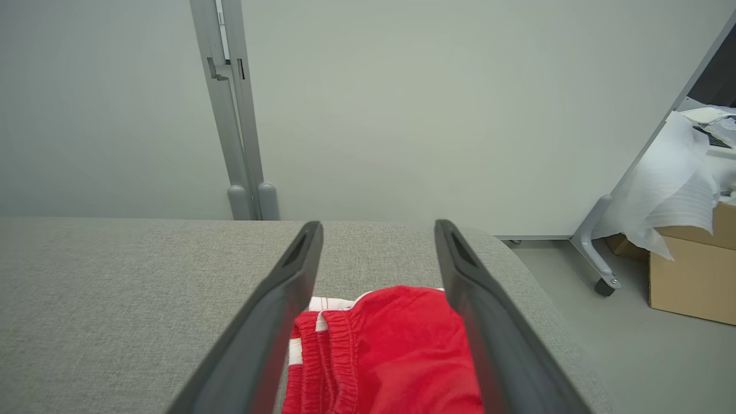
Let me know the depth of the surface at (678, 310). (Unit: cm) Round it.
69 cm
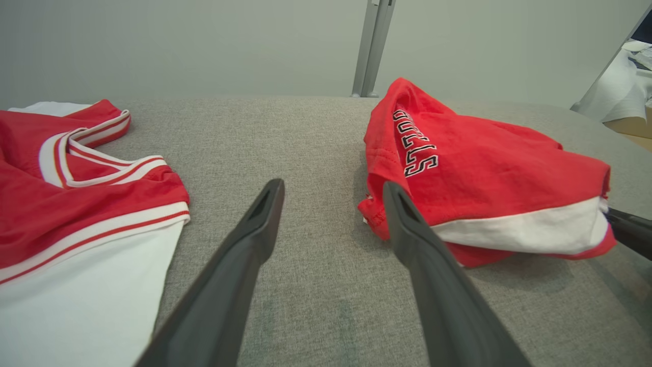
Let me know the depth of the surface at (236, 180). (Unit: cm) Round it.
21 cm
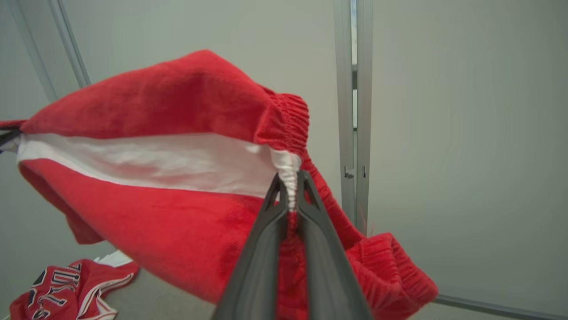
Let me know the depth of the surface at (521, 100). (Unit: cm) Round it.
36 cm
